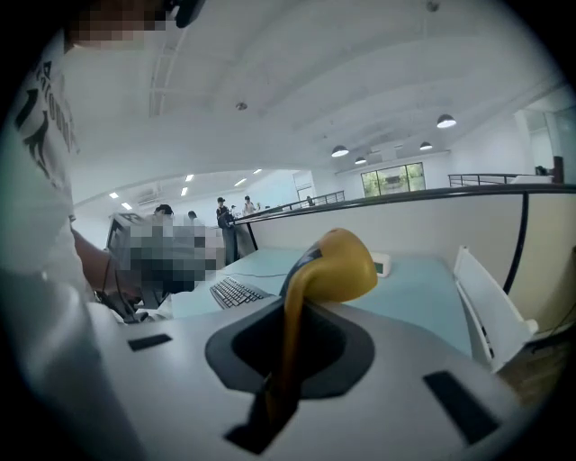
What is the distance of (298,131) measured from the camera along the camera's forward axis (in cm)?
390.3

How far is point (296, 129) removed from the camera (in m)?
3.812

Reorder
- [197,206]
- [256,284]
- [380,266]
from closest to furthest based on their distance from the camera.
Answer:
1. [380,266]
2. [256,284]
3. [197,206]

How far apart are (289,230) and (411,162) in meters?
7.264

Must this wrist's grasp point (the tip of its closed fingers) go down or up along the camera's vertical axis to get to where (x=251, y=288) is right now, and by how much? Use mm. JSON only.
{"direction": "down", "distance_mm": 216}

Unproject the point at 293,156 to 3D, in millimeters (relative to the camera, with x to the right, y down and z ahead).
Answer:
(39, -2590, 4613)

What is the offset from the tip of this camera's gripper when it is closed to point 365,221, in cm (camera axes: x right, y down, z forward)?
(36.7, -8.2, 51.1)

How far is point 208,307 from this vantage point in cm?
48.4

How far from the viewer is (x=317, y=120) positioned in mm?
3520

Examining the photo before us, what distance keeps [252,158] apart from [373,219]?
12.688 ft

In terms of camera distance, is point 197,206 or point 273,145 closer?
point 273,145

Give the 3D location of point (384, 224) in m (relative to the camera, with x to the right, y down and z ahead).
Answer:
(0.431, -0.011, 0.563)

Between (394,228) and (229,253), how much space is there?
1301 mm

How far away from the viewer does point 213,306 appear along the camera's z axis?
19.17 inches

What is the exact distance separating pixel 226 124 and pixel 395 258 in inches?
161.53

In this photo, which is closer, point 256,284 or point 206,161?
point 256,284

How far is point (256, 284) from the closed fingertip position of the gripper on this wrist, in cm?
57.8

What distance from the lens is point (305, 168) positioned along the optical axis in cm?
526.3

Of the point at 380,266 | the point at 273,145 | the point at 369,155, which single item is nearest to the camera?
the point at 380,266

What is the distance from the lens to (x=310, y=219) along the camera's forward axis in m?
0.820

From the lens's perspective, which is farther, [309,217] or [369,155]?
[369,155]

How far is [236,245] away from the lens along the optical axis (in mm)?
1182

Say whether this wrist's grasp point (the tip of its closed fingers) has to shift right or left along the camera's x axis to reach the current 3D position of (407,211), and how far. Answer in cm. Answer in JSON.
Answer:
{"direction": "right", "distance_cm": 50.5}

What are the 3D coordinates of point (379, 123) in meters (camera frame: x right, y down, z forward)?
(3.153, -3.762, 3.703)

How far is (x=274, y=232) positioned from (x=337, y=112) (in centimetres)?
436.5

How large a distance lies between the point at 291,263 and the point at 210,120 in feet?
12.242

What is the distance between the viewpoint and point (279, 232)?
1033 millimetres
